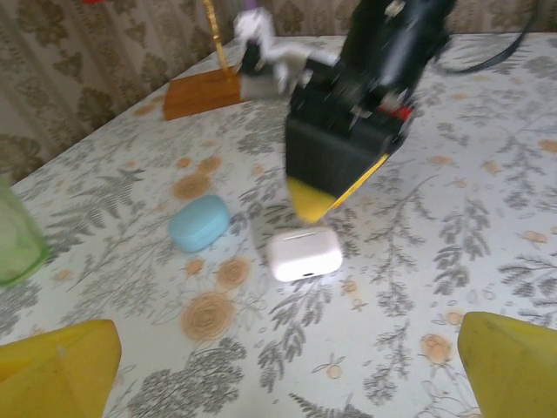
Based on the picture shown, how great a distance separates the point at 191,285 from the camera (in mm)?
286

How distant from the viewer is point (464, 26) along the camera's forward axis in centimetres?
60.5

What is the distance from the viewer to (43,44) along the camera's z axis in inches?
18.92

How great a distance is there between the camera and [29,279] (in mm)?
326

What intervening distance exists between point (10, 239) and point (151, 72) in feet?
1.45

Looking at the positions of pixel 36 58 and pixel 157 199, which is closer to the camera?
pixel 157 199

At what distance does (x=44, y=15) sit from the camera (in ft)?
1.55

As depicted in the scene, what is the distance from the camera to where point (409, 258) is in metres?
0.27

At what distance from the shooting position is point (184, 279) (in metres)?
0.29

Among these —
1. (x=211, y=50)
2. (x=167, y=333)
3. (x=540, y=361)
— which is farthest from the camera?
(x=211, y=50)

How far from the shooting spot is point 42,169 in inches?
19.16

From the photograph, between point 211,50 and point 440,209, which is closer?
point 440,209

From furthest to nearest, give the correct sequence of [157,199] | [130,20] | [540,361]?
[130,20] → [157,199] → [540,361]

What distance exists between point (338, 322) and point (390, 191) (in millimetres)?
145

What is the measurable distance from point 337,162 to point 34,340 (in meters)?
0.16

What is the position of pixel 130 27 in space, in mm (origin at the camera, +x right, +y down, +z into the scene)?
(-263, -316, 583)

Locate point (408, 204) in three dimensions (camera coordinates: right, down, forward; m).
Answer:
(0.116, -0.005, 0.308)

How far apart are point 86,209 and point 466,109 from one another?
465 mm

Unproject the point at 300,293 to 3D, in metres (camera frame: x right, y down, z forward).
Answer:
(0.015, 0.065, 0.261)

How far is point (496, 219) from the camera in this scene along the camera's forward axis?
277 millimetres

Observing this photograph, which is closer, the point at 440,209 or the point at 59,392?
the point at 59,392

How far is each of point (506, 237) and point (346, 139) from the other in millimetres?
167

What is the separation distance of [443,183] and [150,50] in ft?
1.88
